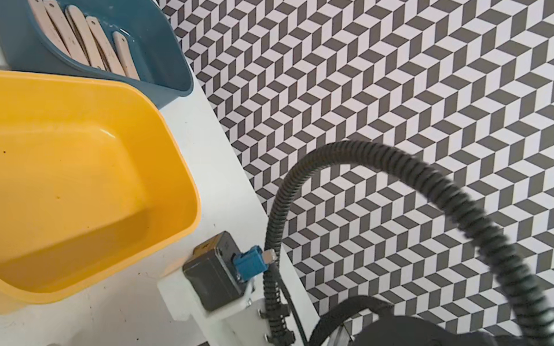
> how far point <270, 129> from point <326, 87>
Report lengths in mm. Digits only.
131
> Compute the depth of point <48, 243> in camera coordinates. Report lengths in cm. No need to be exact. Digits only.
31
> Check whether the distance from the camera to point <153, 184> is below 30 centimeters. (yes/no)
no
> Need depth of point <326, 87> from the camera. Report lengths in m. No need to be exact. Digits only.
0.73
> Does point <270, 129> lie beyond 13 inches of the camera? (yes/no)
yes
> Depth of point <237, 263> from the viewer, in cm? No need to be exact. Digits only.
22
